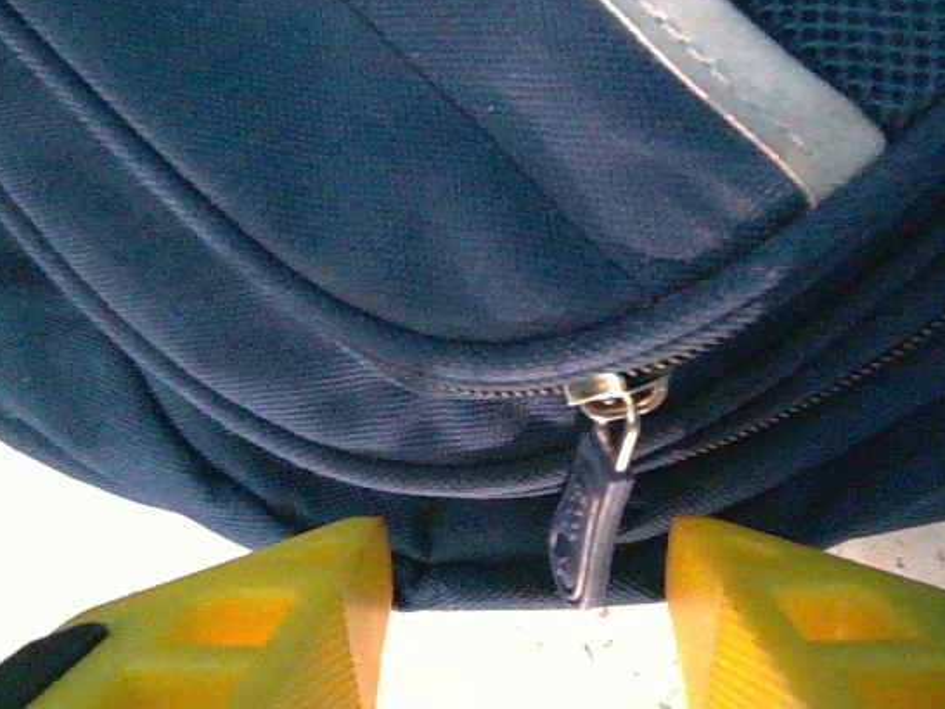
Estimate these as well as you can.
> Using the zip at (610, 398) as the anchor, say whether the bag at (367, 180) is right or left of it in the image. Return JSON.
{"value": "left"}
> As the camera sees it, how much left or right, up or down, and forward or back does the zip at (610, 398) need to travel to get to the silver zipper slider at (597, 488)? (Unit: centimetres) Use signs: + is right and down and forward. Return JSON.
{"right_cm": 0.0, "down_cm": 1.4, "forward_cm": 0.9}
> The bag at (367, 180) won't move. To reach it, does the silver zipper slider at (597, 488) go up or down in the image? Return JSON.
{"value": "up"}
